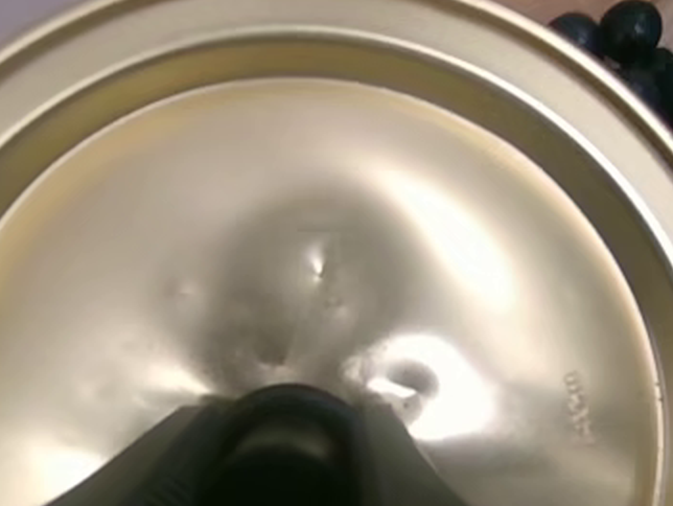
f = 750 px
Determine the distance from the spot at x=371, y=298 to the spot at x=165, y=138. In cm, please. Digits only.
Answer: 5.4
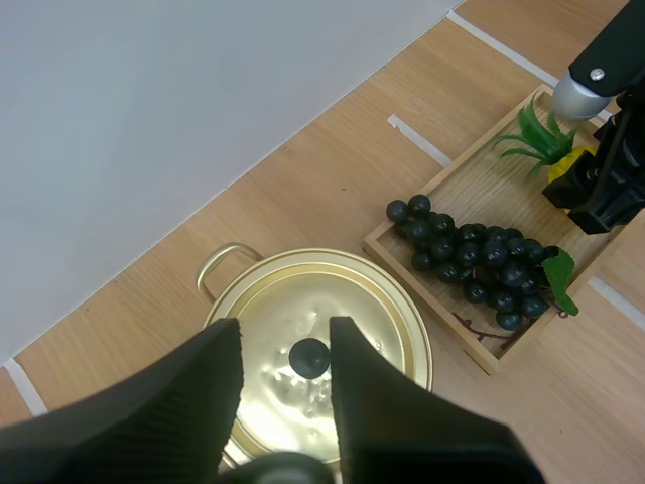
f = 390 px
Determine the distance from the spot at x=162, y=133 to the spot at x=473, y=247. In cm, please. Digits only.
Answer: 26.8
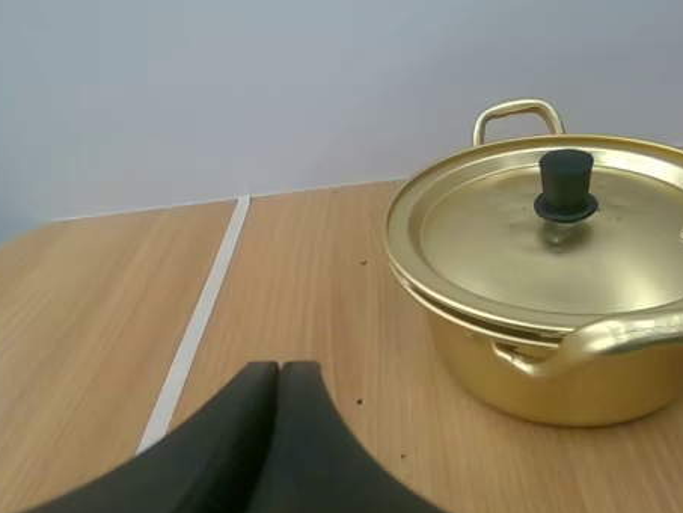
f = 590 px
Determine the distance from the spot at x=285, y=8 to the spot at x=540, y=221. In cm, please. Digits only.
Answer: 26.2
